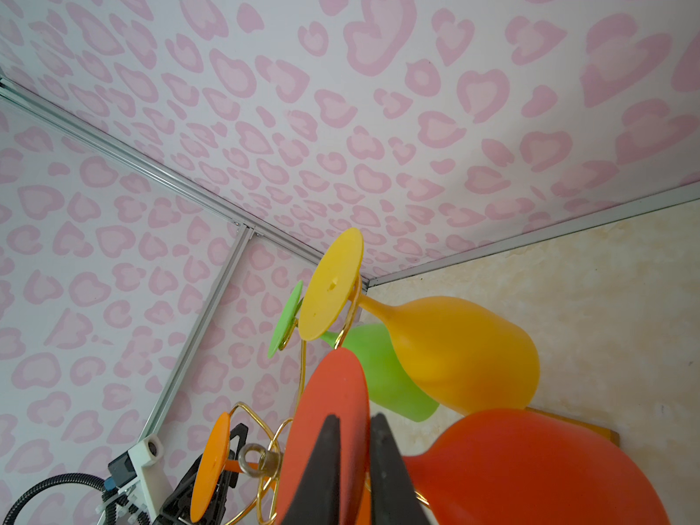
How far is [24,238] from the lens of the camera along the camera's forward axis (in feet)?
2.04

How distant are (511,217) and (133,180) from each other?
84.9 cm

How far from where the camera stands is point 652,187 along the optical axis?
0.37 m

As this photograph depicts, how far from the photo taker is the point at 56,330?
2.033ft

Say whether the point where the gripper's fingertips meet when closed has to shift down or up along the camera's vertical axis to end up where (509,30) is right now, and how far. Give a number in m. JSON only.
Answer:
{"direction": "up", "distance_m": 0.262}

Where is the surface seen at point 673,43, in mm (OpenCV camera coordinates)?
(279, -178, 253)

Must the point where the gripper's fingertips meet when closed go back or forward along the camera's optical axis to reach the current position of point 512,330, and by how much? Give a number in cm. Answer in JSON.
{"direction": "forward", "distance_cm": 14.2}

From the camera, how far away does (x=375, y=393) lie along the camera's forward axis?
0.28m

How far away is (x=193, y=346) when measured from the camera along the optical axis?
0.70 metres

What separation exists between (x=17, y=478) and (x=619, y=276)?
1.04 metres

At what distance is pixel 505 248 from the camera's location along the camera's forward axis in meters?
0.52

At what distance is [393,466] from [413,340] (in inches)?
5.54

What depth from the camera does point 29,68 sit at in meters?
0.58

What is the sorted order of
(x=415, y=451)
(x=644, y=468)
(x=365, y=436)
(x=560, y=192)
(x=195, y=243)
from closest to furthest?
(x=365, y=436) → (x=644, y=468) → (x=560, y=192) → (x=415, y=451) → (x=195, y=243)

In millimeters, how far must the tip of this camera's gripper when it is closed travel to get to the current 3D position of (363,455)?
13

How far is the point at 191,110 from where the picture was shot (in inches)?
21.51

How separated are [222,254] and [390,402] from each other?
656 millimetres

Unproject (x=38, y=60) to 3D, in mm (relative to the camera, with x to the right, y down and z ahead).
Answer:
(-580, -353, 553)

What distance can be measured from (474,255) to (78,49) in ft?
2.57

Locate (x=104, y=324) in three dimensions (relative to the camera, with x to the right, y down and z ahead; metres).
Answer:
(-0.547, 0.129, 0.657)

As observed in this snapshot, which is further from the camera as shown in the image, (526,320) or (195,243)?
(195,243)

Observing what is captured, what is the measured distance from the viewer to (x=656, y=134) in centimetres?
31.6

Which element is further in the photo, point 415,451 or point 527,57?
point 415,451

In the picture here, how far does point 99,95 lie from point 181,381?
586 millimetres

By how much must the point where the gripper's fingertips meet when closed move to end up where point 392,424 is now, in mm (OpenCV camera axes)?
(84, 247, 480)

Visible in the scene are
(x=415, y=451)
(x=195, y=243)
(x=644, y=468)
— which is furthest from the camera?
(x=195, y=243)
